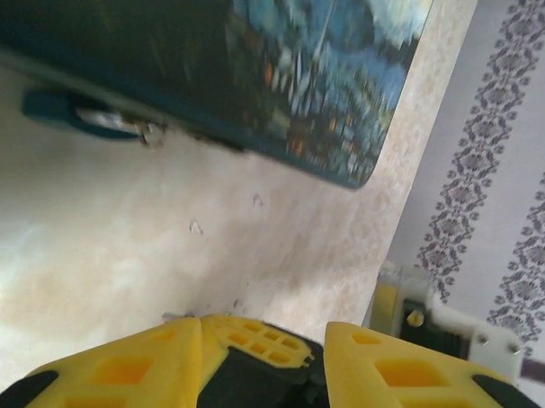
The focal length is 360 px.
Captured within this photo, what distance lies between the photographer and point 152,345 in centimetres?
7.4

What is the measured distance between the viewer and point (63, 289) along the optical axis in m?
0.128

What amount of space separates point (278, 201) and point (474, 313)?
522mm

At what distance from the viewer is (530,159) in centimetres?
58.5

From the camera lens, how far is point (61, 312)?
0.425 feet

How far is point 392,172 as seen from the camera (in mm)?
465

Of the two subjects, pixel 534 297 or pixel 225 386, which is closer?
pixel 225 386

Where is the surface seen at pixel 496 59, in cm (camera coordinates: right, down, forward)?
(38.8, -25.0, 62.1)

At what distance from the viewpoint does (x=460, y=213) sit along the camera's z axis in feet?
2.046

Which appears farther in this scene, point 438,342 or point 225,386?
point 225,386

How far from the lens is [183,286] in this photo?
18.5 cm

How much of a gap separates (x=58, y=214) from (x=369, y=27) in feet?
0.377

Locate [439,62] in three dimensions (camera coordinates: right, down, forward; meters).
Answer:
(0.228, -0.194, 0.489)

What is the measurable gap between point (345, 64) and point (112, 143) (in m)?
0.086

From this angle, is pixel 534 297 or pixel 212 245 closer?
pixel 212 245

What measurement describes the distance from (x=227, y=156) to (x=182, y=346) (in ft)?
0.400

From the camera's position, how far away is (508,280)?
579 mm

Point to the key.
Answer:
[83, 113]
